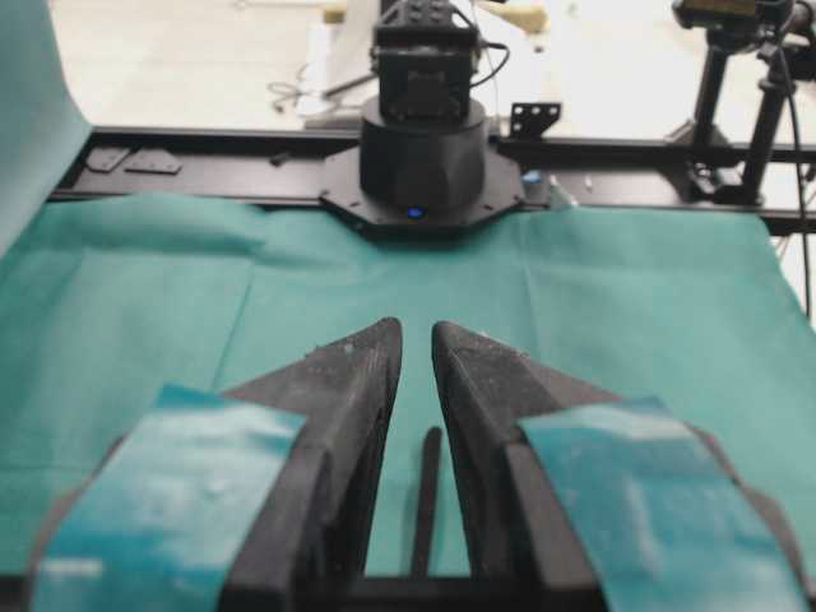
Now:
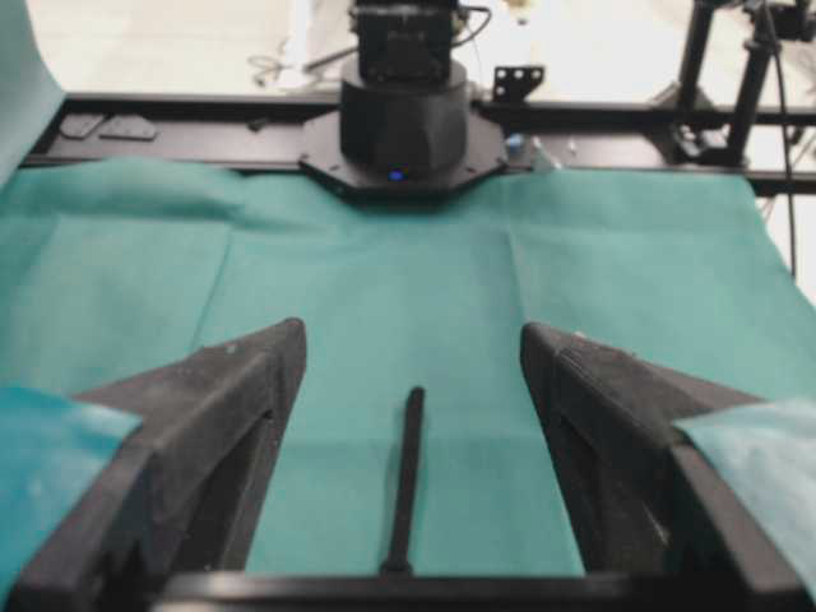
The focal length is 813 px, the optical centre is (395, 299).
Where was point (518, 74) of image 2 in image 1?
[535, 111]
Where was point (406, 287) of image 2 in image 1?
[424, 325]
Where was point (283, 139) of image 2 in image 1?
[304, 174]
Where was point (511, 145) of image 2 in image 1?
[528, 183]
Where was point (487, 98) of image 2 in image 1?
[504, 133]
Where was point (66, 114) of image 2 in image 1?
[93, 147]
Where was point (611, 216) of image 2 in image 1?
[627, 254]
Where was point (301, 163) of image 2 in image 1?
[321, 199]
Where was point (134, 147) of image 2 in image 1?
[158, 181]
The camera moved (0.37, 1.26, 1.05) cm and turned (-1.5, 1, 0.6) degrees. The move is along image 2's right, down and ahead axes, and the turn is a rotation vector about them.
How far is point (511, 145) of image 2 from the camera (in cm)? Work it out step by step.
Match in image 1: (528, 183)
Lens distortion: small
Without the rotation = (528, 183) rotated by (1.5, -1, -0.6) degrees = (513, 160)
Parallax in y = 160 - 145 = 15 px
Pixels from centre = 160 - 299 = -139 px
Depth = (focal length × move down - pixels from centre × move ahead) / parallax = (813 × 1.26 - (-139) × 1.05) / 15 = (1024.38 - (-145.95)) / 15 = 1170.33 / 15 = 78.0 cm
